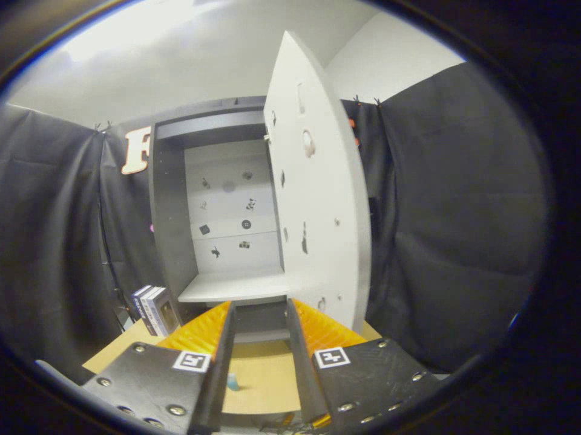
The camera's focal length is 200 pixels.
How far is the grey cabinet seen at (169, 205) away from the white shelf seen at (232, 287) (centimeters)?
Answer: They're about 36.2cm apart.
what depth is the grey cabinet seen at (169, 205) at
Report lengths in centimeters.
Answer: It's 54.1cm away.
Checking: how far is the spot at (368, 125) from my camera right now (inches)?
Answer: Looks like 38.2in.
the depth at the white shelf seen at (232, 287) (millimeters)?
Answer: It's roughly 567mm from the lens.
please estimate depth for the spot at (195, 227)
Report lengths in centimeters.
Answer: Approximately 73.8cm.
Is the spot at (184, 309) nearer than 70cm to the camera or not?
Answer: yes
